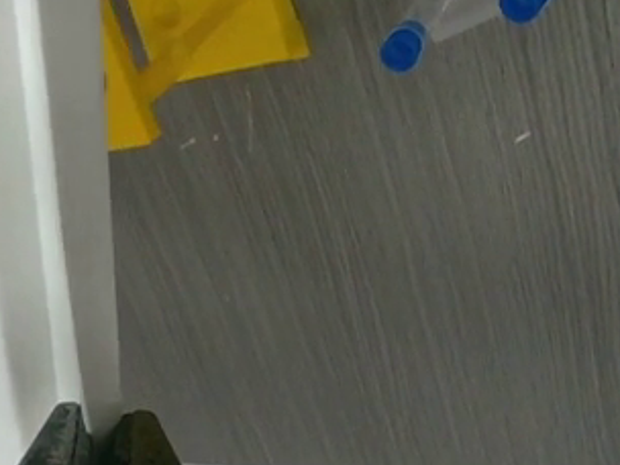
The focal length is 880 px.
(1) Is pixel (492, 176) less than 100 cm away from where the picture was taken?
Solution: Yep.
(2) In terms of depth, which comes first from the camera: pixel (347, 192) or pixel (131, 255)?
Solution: Between pixel (347, 192) and pixel (131, 255), the one closer to the camera is pixel (347, 192).
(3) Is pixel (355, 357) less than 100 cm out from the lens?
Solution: Yep.
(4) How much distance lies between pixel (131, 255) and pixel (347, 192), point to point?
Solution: The distance of pixel (131, 255) from pixel (347, 192) is about 14.9 cm.
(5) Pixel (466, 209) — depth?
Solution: Relative to the camera, pixel (466, 209) sits at a depth of 44.8 cm.
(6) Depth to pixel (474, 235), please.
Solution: The distance between the camera and pixel (474, 235) comes out to 45.5 cm.
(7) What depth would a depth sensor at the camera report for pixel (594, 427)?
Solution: From the lens, pixel (594, 427) is about 49.3 cm away.
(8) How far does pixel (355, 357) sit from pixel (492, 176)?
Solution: Pixel (355, 357) lies at a distance from pixel (492, 176) of about 14.1 cm.
